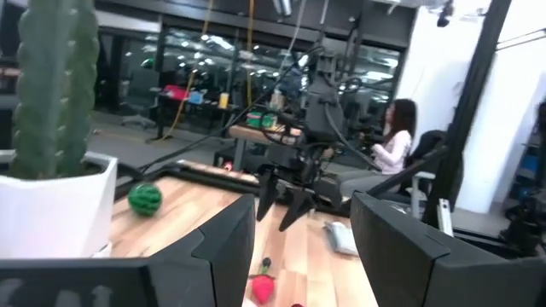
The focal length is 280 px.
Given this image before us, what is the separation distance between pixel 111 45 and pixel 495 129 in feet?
19.940

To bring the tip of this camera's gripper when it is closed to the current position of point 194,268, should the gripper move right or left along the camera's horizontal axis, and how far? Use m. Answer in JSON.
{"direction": "left", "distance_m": 0.025}

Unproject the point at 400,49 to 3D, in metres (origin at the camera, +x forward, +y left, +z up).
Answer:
(4.347, -1.975, 1.685)

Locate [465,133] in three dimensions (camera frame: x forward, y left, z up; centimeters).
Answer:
(66.7, -46.2, 5.5)

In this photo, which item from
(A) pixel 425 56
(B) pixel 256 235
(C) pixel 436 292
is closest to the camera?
(C) pixel 436 292

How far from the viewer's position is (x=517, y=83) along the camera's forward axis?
341.4cm

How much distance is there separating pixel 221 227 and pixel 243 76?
467.7 centimetres

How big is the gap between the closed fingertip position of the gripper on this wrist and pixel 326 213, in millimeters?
654

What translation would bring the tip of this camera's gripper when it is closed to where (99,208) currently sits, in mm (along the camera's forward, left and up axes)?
(223, 225, -45)

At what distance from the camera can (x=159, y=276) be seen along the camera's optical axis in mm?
38

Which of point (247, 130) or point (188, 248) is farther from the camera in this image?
point (247, 130)

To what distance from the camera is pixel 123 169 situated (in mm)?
641

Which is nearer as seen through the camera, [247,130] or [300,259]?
[300,259]

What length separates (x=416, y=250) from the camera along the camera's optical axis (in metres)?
0.063

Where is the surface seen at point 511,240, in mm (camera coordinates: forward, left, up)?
(714, -616, -222)

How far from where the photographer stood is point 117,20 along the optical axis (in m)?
4.717

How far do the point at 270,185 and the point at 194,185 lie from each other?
32.5 cm

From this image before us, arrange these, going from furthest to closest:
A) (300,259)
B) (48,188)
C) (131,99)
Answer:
1. (131,99)
2. (300,259)
3. (48,188)

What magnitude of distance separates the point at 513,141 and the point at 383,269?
459.6 cm

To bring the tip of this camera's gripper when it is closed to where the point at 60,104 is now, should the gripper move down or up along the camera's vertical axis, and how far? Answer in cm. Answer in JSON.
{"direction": "up", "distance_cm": 7.7}

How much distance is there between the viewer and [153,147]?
3930 millimetres

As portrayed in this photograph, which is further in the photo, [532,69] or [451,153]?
[532,69]

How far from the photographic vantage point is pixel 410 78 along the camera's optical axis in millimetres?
4036

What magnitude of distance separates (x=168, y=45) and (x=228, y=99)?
4.950 feet

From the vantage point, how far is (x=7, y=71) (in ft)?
8.874

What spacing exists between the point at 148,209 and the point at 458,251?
0.546 metres

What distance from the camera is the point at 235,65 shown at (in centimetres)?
453.3
